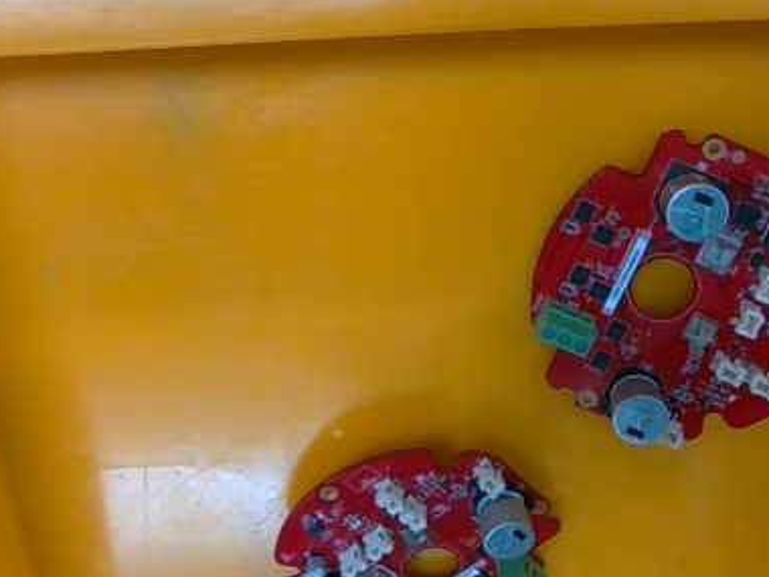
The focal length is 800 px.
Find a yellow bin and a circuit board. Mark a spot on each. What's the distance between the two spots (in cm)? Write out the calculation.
Yellow bin: pixel (272, 106), depth ≈ 21.7 cm
Circuit board: pixel (763, 308), depth ≈ 22.9 cm
Offset across the image ≈ 15.0 cm
Depth offset = 22.9 - 21.7 = 1.2 cm
Straight-line distance = sqrt(offset across the image^2 + depth offset^2) = sqrt(15.0^2 + 1.2^2) = 15.0 cm
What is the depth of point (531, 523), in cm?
24.3
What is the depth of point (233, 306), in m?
0.24
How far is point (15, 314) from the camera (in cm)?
23.9
